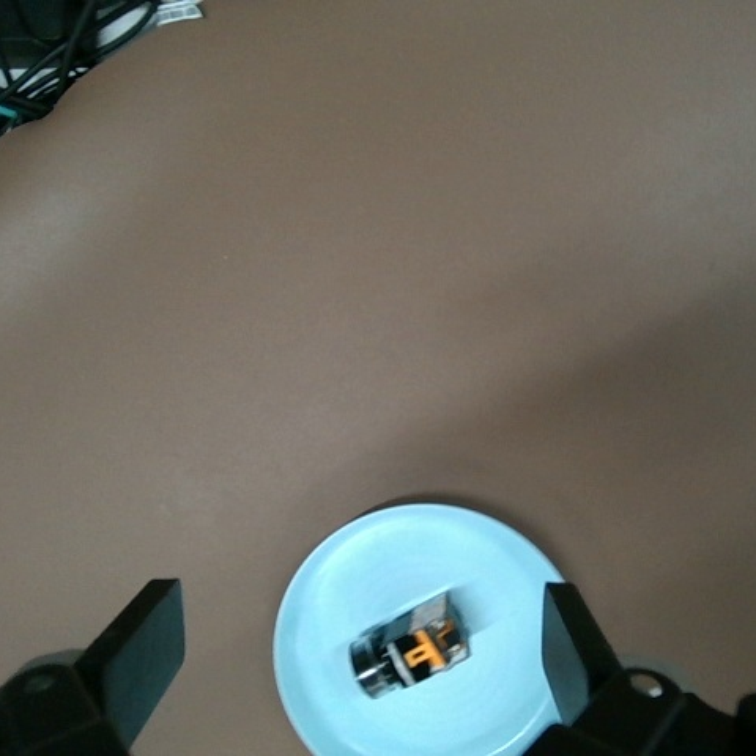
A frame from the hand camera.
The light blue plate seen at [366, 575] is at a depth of 37.5cm.
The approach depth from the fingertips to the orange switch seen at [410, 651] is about 17.2cm.
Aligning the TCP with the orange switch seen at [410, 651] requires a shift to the right.
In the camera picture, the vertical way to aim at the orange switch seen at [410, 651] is down.
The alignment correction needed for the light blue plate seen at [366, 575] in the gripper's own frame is 1.2cm to the left and 7.3cm down.
